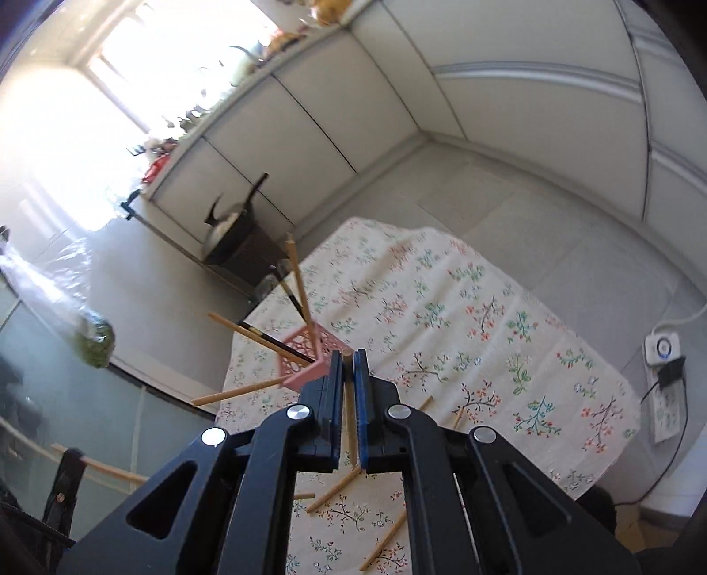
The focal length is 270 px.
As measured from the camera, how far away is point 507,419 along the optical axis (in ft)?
0.758

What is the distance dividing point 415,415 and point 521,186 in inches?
36.25

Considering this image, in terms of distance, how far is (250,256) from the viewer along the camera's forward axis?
3.463ft

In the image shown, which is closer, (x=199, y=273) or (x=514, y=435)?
(x=514, y=435)

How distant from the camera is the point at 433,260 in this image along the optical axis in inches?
16.71

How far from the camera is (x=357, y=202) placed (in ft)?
4.198

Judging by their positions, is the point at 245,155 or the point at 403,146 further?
the point at 403,146

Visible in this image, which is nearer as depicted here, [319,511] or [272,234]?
[319,511]

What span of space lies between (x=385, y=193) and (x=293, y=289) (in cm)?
77.2

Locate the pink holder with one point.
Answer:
(304,360)

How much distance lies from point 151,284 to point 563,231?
4.241 ft

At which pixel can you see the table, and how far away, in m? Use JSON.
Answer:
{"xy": [442, 310], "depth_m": 0.362}

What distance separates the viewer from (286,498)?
0.049 meters

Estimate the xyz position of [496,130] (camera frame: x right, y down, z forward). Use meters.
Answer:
(0.470, -0.519, 0.664)

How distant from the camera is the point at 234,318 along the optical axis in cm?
111.6

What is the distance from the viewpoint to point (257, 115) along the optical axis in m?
0.945

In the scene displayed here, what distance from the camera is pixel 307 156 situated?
1.129 m

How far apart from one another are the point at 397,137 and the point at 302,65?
1.919 ft

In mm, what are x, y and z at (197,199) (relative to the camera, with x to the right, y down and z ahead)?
(-710, -438, 1081)
